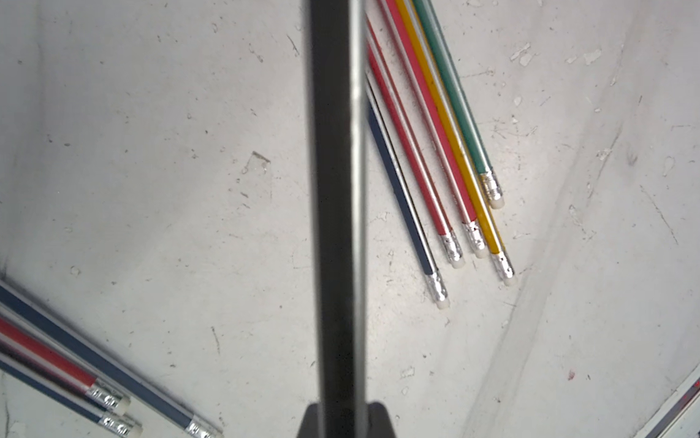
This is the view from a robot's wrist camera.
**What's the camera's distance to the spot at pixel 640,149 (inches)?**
about 8.5 inches

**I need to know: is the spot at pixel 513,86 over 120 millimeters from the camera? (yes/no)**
yes

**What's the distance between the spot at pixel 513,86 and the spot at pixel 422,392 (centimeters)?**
about 15.4 centimeters

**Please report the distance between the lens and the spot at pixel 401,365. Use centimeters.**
about 21.9 centimeters

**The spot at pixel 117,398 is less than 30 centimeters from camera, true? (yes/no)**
yes

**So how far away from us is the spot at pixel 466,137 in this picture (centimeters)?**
about 19.4 centimeters

